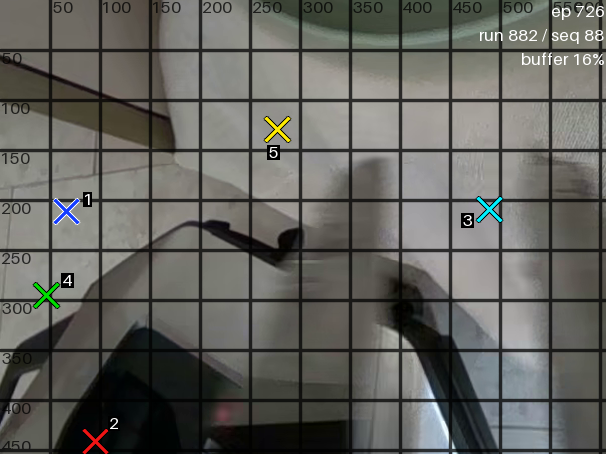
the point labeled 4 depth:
106cm
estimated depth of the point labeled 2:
63cm
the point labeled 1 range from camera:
108cm
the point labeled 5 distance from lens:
28cm
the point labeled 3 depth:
22cm
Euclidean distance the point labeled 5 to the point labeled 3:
10cm
